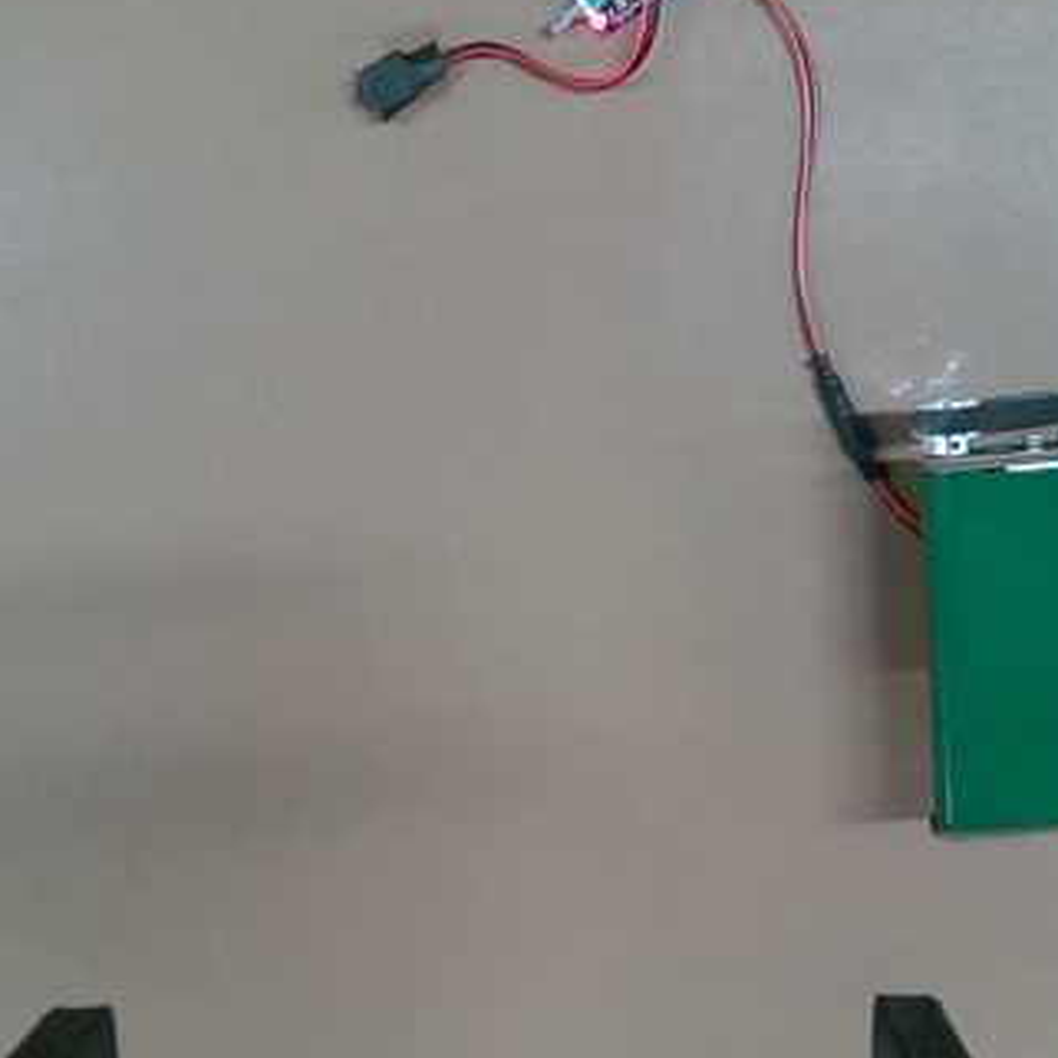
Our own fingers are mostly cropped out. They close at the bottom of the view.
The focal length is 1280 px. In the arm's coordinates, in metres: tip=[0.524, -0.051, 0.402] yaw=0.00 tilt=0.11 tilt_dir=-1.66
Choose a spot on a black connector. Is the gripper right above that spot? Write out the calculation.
Black connector: pixel (393, 80)
Going straight down, the gripper lands at: (568, 506)
Offset right in the image ≈ -0.066 m
Offset up in the image ≈ 0.180 m
Image right, in the arm's axes = (cos(yaw), sin(yaw)) = (cos(0.00), sin(0.00)) = (1.000, 0.000)
Image up, in the arm's axes = (-sin(yaw), cos(yaw)) = (0.000, 1.000)
Move = offset right · image right + offset up · image up = -0.066 · (1.000, 0.000) + 0.180 · (0.000, 1.000) = (-0.066, 0.180) m
Goal = tip + move = (0.524, -0.051) + (-0.066, 0.180) = (0.458, 0.129) m
Length of the move = √((-0.066)² + 0.180²) = 0.192 m
Lined up (within 0.02 m)? 0.192 ≥ 0.02, so no
